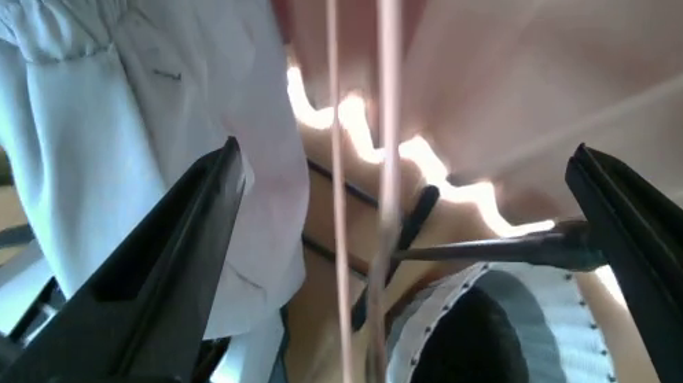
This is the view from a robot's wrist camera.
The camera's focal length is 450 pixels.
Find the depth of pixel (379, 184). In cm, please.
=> 108.4 cm.
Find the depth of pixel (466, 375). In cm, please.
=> 94.2 cm.
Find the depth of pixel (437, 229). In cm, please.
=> 106.2 cm.
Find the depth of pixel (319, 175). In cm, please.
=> 106.3 cm.
